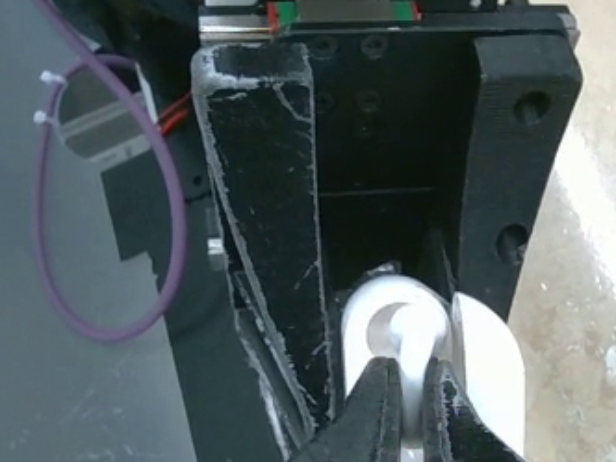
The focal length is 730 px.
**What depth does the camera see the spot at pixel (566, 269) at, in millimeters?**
370

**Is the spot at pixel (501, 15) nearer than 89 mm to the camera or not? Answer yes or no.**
no

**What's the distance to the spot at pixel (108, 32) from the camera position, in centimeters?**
39.9

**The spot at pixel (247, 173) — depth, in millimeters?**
147

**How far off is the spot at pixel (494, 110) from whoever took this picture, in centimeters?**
14.2

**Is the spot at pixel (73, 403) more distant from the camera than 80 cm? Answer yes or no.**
no

